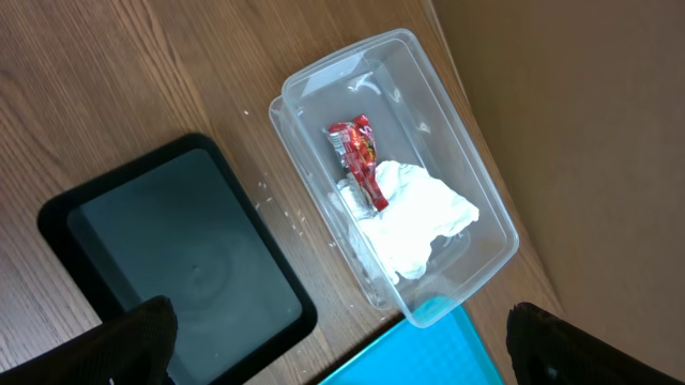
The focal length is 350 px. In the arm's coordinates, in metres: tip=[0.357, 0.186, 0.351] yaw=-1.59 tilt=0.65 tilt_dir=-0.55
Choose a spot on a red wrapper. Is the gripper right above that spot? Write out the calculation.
Red wrapper: at (350, 134)
Spot straight below the gripper: (238, 245)
Error right in the image ≈ 0.138 m
Error up in the image ≈ 0.149 m
Image right, in the arm's axes = (cos(yaw), sin(yaw)) = (cos(-1.59), sin(-1.59)) = (-0.019, -1.000)
Image up, in the arm's axes = (-sin(yaw), cos(yaw)) = (1.000, -0.019)
Move = error right × image right + error up × image up = 0.138 × (-0.019, -1.000) + 0.149 × (1.000, -0.019) = (0.146, -0.141) m
Target = tip + move = (0.357, 0.186) + (0.146, -0.141) = (0.503, 0.045) m
Length of the move = √(0.146² + (-0.141)²) = 0.203 m
Lined up (within 0.02 m)? 0.203 ≥ 0.02, so no
